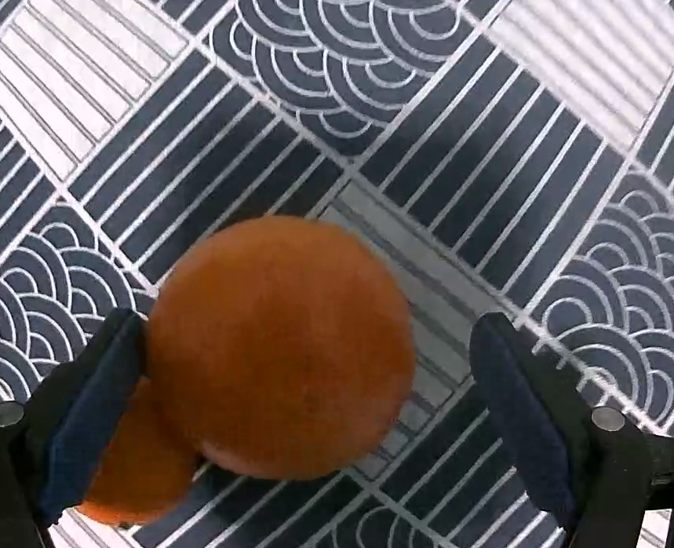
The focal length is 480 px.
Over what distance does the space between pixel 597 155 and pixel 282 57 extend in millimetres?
118

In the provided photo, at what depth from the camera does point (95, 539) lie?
0.138m

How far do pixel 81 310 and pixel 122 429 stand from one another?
6.0 cm

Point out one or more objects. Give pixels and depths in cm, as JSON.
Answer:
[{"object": "smaller orange", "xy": [134, 476], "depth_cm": 10.9}, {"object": "large orange", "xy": [284, 350], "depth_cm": 10.0}, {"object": "blue patterned tablecloth", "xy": [406, 75], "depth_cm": 15.4}]

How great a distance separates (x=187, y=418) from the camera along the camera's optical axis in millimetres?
107

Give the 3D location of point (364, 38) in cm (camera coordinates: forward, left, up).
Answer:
(15.4, -1.0, 8.1)

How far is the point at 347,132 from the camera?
0.506 ft

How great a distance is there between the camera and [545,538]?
136 millimetres

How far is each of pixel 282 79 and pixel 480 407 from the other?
12.6 centimetres

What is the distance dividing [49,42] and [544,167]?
19.2 centimetres

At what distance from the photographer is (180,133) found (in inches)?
6.12

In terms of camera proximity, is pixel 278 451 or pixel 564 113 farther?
pixel 564 113

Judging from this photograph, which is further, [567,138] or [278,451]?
[567,138]

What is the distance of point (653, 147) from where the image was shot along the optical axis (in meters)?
0.151

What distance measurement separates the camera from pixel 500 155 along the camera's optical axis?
154 mm

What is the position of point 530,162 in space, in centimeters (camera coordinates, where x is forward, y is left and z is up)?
(15.3, -6.6, 3.6)

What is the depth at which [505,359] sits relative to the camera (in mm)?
98
